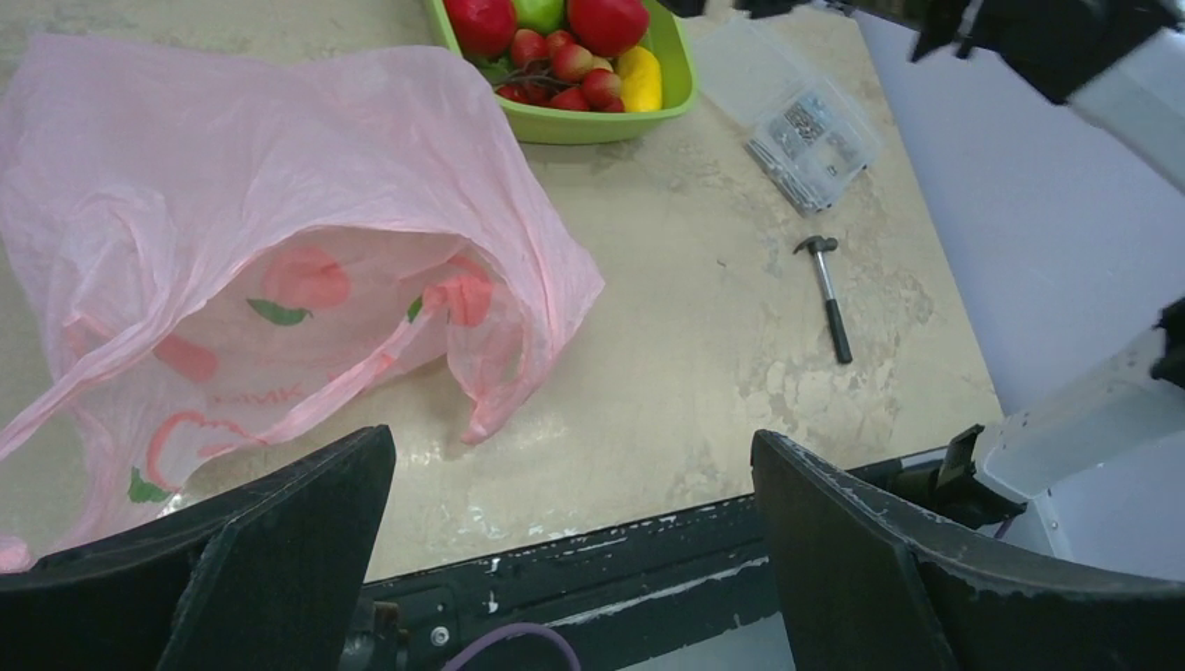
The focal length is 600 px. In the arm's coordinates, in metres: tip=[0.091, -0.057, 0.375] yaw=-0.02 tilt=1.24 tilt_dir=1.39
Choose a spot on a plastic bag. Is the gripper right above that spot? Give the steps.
Plastic bag: pixel (281, 229)
Going straight down, the gripper lands at: (393, 527)
Error right in the picture ≈ -0.095 m
Error up in the picture ≈ 0.140 m
Picture right, in the arm's axes = (cos(yaw), sin(yaw)) = (cos(-0.02), sin(-0.02)) = (1.000, -0.020)
Picture up, in the arm's axes = (-sin(yaw), cos(yaw)) = (0.020, 1.000)
Move = error right × picture right + error up × picture up = -0.095 × (1.000, -0.020) + 0.140 × (0.020, 1.000) = (-0.092, 0.142) m
Target = tip + move = (0.091, -0.057) + (-0.092, 0.142) = (-0.001, 0.085) m
Distance to move = √((-0.092)² + 0.142²) = 0.169 m
Lined up (within 0.02 m)? 0.169 ≥ 0.02, so no
